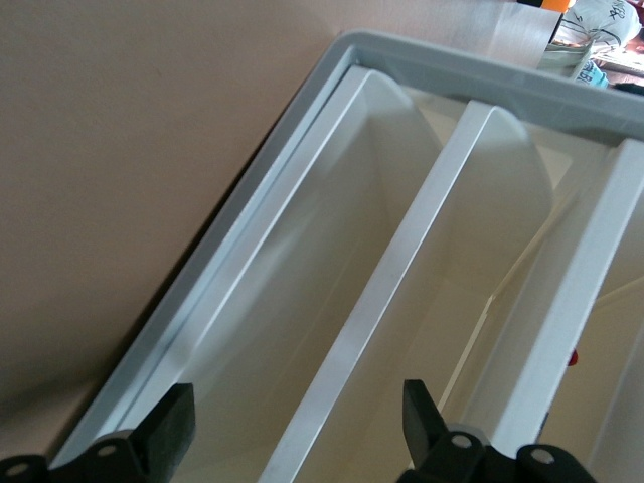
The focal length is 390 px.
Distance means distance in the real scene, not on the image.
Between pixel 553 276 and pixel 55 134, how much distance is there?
0.183m

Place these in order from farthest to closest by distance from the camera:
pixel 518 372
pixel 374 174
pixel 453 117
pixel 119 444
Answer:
pixel 374 174, pixel 453 117, pixel 518 372, pixel 119 444

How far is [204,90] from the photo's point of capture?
0.495 ft

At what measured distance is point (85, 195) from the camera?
12.9 centimetres

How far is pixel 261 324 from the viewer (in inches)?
9.34

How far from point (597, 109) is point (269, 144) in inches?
5.73

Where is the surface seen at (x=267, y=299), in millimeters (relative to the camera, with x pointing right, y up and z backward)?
(-34, -31, -230)

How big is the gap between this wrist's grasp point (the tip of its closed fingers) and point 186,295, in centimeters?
6.5

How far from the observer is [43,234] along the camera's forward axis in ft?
0.402

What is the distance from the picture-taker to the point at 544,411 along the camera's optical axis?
5.17 inches

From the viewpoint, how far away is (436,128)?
213 millimetres

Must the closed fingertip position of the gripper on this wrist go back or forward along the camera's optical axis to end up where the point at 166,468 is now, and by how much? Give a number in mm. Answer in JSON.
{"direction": "back", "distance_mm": 38}

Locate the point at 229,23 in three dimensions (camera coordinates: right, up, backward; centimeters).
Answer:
(-3.6, 8.4, -14.6)

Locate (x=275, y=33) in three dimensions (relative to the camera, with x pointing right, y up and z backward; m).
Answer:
(-0.022, 0.093, -0.169)

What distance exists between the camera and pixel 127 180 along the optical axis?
13.9cm

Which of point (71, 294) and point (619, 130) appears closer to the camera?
point (71, 294)

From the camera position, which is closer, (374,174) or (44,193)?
(44,193)

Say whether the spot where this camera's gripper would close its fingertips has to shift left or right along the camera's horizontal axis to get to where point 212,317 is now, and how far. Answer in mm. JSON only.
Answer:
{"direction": "left", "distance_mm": 40}

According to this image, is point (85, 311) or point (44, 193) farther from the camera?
point (85, 311)

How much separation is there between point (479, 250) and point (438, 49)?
203 mm

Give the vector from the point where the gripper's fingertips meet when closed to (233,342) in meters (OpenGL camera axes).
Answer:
(-0.040, 0.009, -0.050)

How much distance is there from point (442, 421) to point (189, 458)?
0.173 meters

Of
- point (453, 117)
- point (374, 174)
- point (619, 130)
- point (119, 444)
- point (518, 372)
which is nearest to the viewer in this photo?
point (119, 444)

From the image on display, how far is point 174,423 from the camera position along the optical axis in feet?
0.438

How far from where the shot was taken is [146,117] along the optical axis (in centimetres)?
13.5

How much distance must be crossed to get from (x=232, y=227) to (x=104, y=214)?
0.180 feet

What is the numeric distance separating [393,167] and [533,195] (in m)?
0.087
